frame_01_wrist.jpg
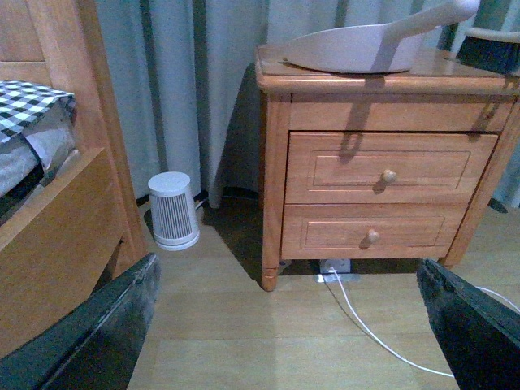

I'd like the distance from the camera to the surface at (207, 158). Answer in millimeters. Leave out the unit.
895
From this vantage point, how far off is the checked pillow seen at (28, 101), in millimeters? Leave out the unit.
406
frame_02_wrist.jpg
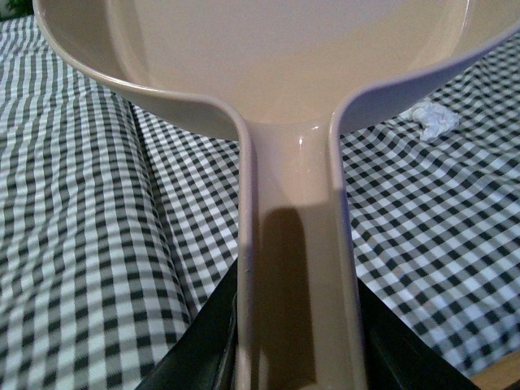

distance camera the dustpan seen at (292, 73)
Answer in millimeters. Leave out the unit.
167
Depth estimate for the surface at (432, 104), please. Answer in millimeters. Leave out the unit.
464
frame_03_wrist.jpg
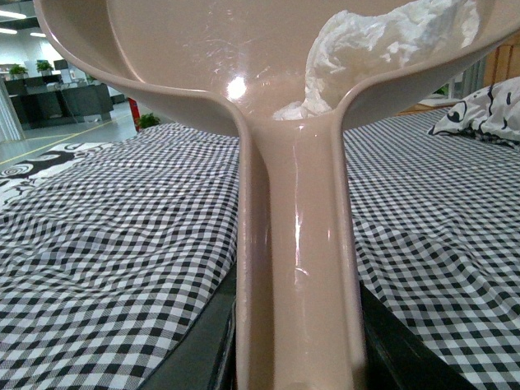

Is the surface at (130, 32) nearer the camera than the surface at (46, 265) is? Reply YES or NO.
YES
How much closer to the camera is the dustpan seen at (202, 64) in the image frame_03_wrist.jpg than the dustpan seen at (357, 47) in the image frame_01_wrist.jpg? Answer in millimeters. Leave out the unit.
303
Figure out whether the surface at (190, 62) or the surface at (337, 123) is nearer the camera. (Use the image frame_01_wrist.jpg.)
surface at (337, 123)
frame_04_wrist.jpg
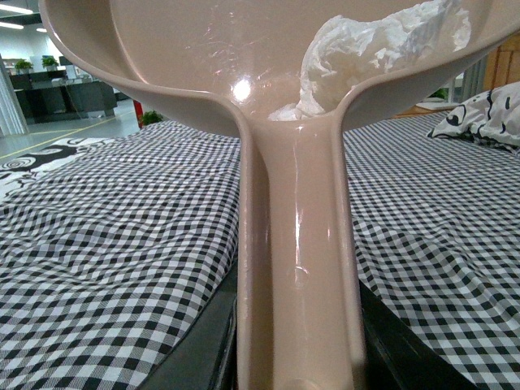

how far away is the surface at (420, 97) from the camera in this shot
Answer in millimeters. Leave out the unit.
104
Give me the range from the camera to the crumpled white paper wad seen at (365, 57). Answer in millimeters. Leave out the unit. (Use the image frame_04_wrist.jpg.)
123
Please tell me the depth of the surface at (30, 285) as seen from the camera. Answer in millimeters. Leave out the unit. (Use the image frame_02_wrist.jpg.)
294
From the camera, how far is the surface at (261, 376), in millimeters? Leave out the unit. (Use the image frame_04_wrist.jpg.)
71
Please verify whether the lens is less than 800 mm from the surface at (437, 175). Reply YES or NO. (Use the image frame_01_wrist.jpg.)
YES
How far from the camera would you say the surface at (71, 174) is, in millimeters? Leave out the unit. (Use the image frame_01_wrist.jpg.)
448
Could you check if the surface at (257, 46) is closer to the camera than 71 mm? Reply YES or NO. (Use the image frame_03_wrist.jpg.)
NO
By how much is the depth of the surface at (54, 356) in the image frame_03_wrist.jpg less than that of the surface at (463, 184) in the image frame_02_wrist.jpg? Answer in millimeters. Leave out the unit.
100
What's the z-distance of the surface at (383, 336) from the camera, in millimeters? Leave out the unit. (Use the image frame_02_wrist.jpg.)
73
